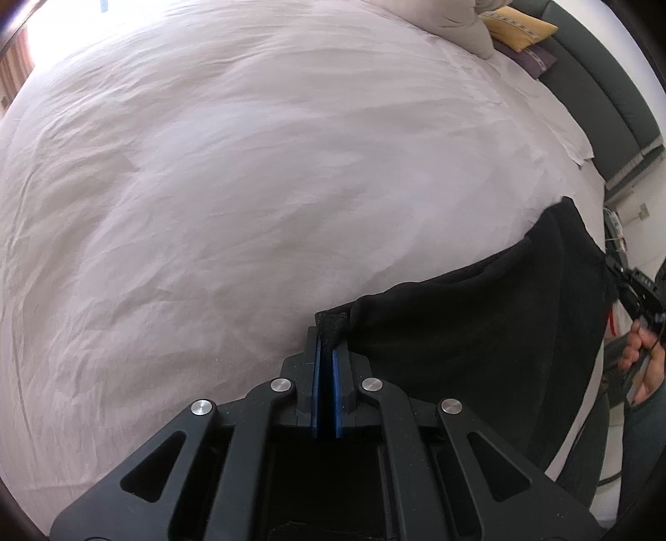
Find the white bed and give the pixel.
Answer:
(249, 187)

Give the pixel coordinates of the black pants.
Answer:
(478, 333)

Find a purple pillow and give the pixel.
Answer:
[537,58]

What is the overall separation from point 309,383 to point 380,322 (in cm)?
6.3

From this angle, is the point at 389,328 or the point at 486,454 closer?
the point at 486,454

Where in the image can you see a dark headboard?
(603, 96)

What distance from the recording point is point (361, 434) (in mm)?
60

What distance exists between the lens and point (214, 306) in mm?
120

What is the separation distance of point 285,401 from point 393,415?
0.101ft

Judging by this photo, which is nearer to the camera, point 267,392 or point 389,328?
point 267,392

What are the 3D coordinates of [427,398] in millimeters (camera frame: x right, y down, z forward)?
(54, 70, 121)

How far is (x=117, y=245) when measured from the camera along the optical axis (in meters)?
0.115

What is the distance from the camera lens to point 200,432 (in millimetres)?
50

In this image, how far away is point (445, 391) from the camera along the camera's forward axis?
123mm

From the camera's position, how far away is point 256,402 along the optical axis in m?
0.064

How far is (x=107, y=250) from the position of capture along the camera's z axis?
0.112 metres

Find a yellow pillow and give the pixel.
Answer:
[520,27]

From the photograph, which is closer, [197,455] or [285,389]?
[197,455]

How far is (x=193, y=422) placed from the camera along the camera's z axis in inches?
2.07

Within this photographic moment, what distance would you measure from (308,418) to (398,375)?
0.074m

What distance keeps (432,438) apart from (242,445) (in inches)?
2.03

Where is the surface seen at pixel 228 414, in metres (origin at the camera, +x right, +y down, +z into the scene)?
(-0.029, 0.041, 0.062)
